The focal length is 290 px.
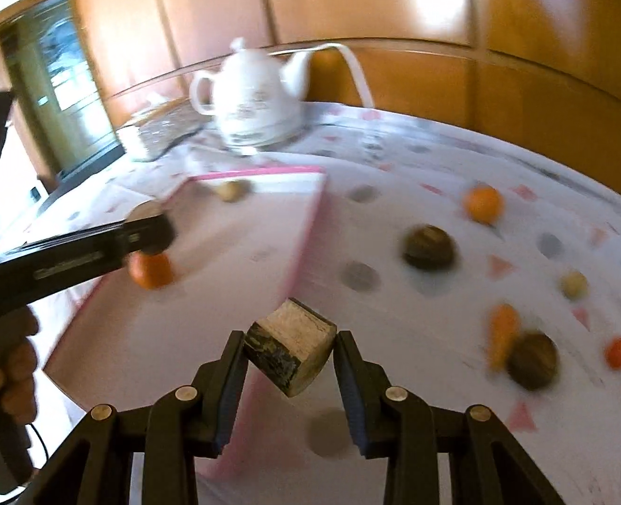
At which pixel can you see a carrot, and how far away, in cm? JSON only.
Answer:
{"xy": [502, 333], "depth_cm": 16.5}

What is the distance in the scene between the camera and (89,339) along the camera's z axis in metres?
0.201

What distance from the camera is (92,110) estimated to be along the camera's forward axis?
272.1cm

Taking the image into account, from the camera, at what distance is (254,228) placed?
286 mm

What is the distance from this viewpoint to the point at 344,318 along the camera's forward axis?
7.86 inches

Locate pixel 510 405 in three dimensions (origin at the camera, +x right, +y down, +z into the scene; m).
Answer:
(0.133, 0.097, 0.136)

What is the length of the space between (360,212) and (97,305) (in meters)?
0.274

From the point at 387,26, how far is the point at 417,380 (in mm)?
470

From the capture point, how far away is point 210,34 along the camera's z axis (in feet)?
1.696

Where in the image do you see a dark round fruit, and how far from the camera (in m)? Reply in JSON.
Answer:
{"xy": [429, 247], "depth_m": 0.216}

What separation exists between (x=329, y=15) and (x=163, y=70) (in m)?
0.602

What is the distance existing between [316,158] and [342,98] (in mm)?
204

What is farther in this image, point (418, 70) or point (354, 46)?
point (354, 46)

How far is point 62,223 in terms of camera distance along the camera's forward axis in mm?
414

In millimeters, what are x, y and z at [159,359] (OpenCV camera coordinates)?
(-113, 81, 186)

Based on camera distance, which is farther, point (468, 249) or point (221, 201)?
point (221, 201)

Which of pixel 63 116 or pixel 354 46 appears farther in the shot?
pixel 63 116

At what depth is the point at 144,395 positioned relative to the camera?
0.536ft

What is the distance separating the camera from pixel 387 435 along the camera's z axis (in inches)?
2.53

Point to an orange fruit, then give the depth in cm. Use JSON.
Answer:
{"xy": [151, 270], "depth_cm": 22.2}
